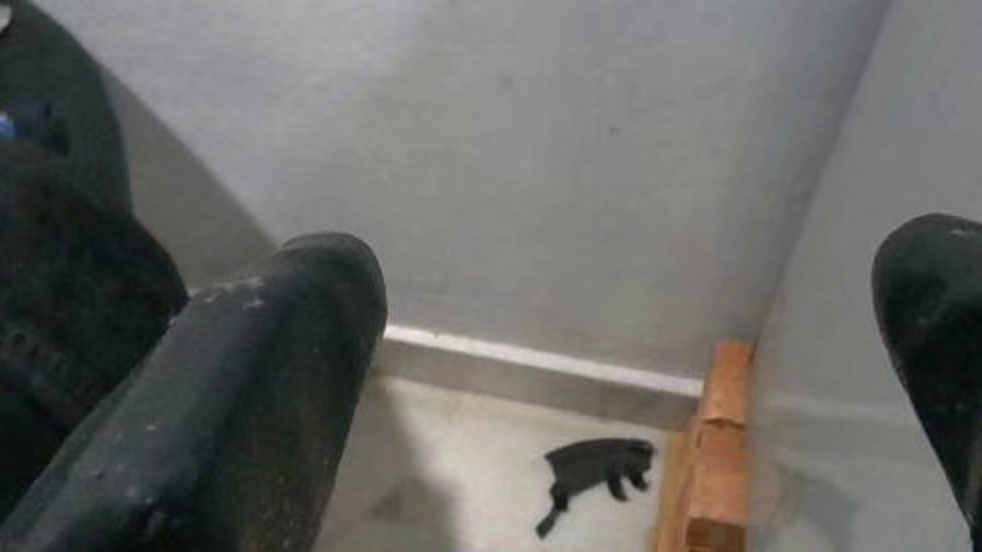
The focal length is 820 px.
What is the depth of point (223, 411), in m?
0.061
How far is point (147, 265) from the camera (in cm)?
50.0
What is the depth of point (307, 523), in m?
0.078
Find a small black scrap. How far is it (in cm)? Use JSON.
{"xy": [585, 465], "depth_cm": 88.3}
